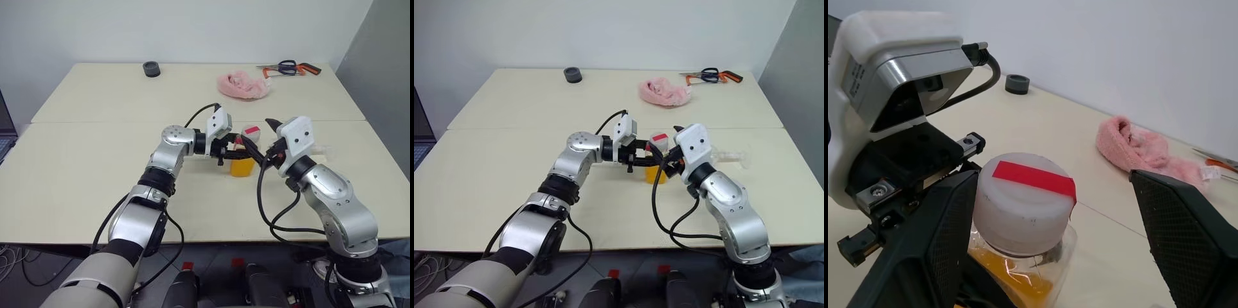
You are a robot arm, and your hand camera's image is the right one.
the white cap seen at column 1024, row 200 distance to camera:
3.8 inches
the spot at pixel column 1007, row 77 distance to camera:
24.8 inches
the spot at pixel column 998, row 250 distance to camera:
4.3 inches
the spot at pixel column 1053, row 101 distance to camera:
25.4 inches
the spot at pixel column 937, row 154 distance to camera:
5.3 inches
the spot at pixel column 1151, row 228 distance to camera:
3.4 inches
